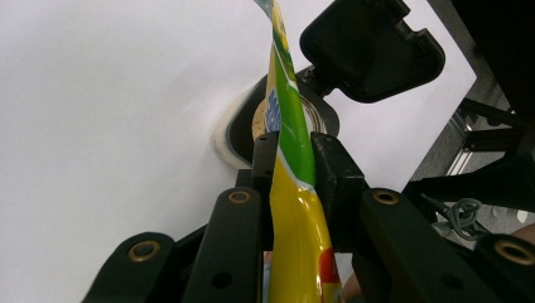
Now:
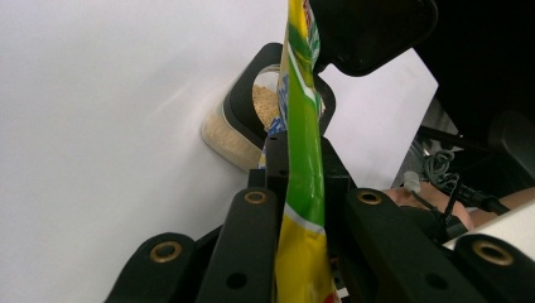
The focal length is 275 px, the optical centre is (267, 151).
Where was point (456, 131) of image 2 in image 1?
[507, 107]
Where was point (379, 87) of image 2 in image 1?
hidden
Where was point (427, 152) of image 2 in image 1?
[469, 127]
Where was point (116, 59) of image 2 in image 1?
[135, 74]
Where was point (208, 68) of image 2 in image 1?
[222, 77]
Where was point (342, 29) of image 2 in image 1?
[348, 60]
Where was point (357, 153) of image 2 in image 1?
[371, 156]
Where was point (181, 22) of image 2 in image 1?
[196, 29]
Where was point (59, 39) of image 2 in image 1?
[85, 59]
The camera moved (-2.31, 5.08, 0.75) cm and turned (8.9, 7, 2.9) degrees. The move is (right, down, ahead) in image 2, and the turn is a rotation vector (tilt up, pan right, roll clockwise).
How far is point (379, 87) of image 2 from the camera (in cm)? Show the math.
Same point in image 1: hidden, so can't triangulate
Depth: about 36.7 cm
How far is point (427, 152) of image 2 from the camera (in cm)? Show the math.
Same point in image 1: (469, 127)
Lens distortion: small
Without the rotation = (469, 127) rotated by (-8.9, -7, -2.9) degrees = (420, 161)
Parallax in y = 161 - 152 = 9 px, too small to triangulate
Depth: about 147.7 cm
